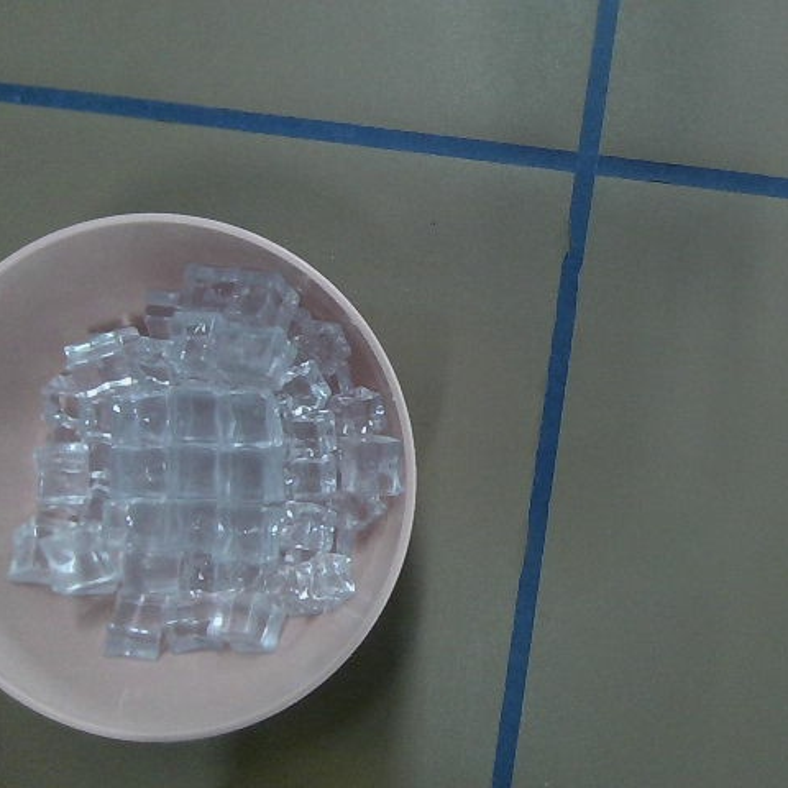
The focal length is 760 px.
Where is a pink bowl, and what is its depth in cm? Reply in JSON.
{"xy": [77, 279], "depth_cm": 31.4}
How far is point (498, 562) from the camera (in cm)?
38.2
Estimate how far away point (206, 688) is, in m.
0.32
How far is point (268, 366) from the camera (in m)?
0.32
